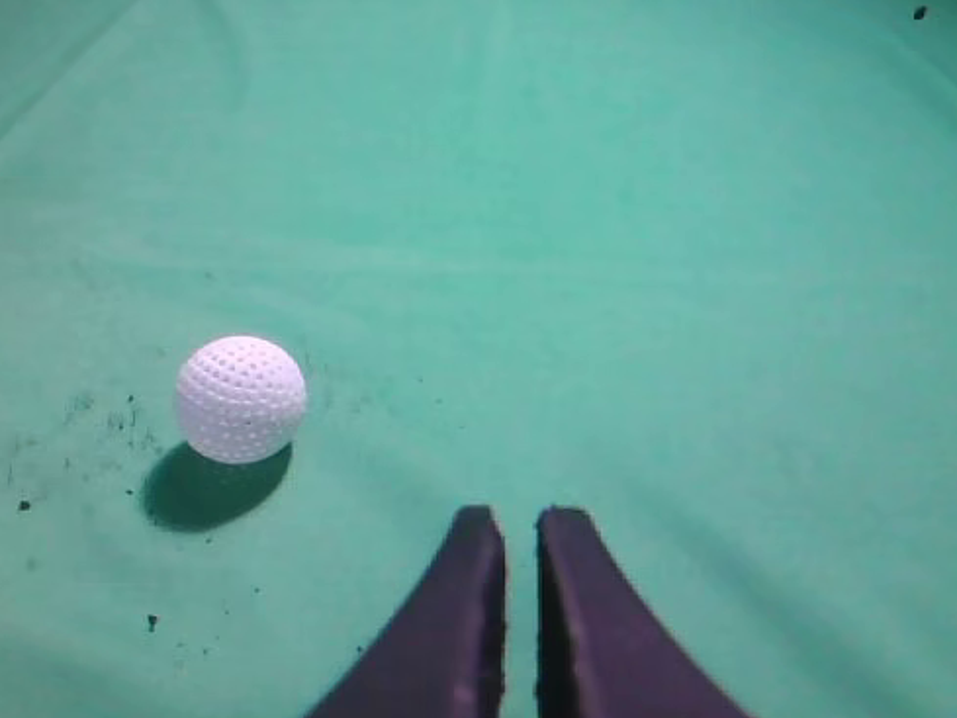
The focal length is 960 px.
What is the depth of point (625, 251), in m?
0.40
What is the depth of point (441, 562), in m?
0.10
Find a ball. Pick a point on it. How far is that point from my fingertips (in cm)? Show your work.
Where the fingertips would meet: pixel (511, 498), depth ~ 12.1 cm
Ball: pixel (239, 386), depth ~ 29.0 cm
Ahead = object depth - fingertip depth = 29.0 - 12.1 = 16.9 cm
Right of the fingertips ~ -8.4 cm
Down from the fingertips ~ 0.1 cm
Total distance = sqrt(ahead**2 + right**2 + down**2) = sqrt(16.9**2 + (-8.4)**2 + 0.1**2) = 18.9 cm
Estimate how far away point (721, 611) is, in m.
0.27
